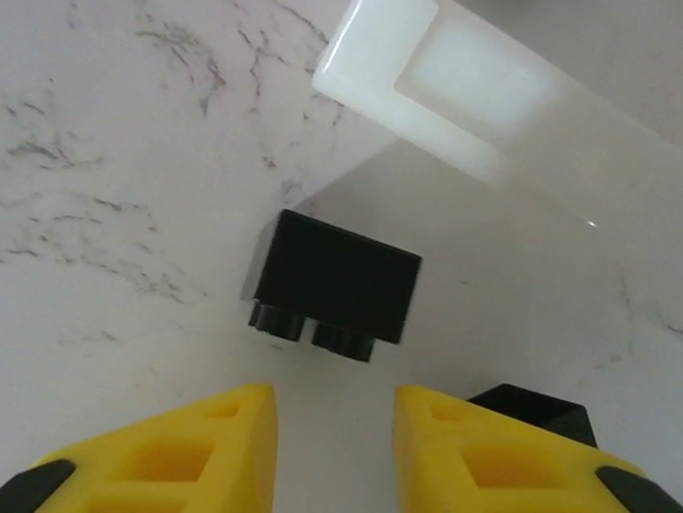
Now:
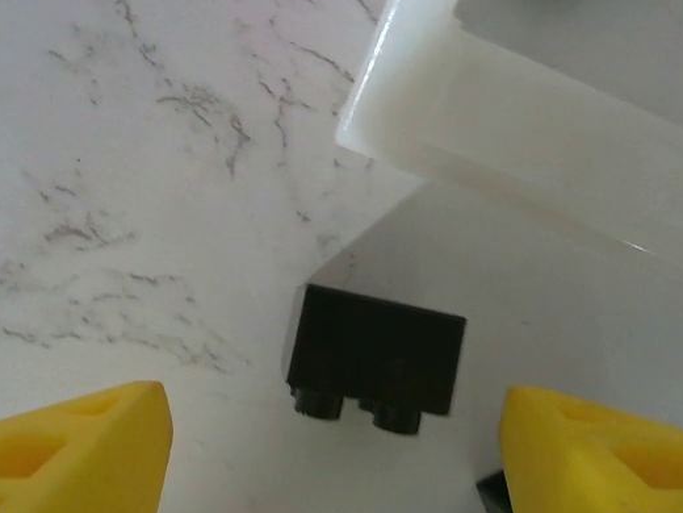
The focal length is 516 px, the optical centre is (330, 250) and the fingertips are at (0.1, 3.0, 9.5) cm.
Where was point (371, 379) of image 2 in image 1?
[332, 303]
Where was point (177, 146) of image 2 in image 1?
[153, 80]
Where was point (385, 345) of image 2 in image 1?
[344, 276]
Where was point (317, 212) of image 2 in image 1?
[283, 159]
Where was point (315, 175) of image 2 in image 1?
[285, 125]
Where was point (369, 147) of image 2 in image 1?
[345, 92]
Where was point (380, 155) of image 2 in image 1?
[354, 101]
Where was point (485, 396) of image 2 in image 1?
[427, 338]
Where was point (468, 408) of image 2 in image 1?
[411, 346]
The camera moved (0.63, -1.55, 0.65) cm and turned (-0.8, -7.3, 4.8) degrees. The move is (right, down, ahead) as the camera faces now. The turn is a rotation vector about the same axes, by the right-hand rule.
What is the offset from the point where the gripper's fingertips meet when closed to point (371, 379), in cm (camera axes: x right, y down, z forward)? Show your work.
In image 1: (332, 303)
Lens distortion: small
With the camera's turn undone = (332, 303) rotated by (0.8, 7.3, -4.8) degrees = (402, 293)
Disparity in y = 293 - 379 = -86 px
Pixels from centre = 293 - 250 = 43 px
Depth = (focal length * move down - pixels from centre * move ahead) / disparity = (516 * (-1.55) - 43 * 0.65) / (-86) = (-799.8 - 27.95) / (-86) = -827.75 / (-86) = 9.6 cm
Right of the camera = (x - centre x) * depth / focal length = (371 - 330) * 9.6 / 516 = 0.8 cm
Down from the camera = (y - centre y) * depth / focal length = (379 - 250) * 9.6 / 516 = 2.4 cm
Offset = (right, down, depth) - fingertips = (0.8, 2.4, 9.6) - (0.1, 3.0, 9.5) = (0.7, -0.6, 0.1) cm
If I closed now, would that point be between the fingertips? yes
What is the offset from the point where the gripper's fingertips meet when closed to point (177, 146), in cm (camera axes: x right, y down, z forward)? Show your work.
In image 1: (153, 80)
Lens distortion: small
With the camera's turn undone = (153, 80) rotated by (0.8, 7.3, -4.8) degrees = (210, 91)
Disparity in y = 91 - 146 = -55 px
Pixels from centre = 91 - 250 = -159 px
Depth = (focal length * move down - pixels from centre * move ahead) / disparity = (516 * (-1.55) - (-159) * 0.65) / (-55) = (-799.8 - (-103.35)) / (-55) = -696.45 / (-55) = 12.7 cm
Right of the camera = (x - centre x) * depth / focal length = (177 - 330) * 12.7 / 516 = -3.8 cm
Down from the camera = (y - centre y) * depth / focal length = (146 - 250) * 12.7 / 516 = -2.6 cm
Offset = (right, down, depth) - fingertips = (-3.8, -2.6, 12.7) - (0.1, 3.0, 9.5) = (-3.9, -5.6, 3.2) cm
If I closed now, would that point be between the fingertips? no
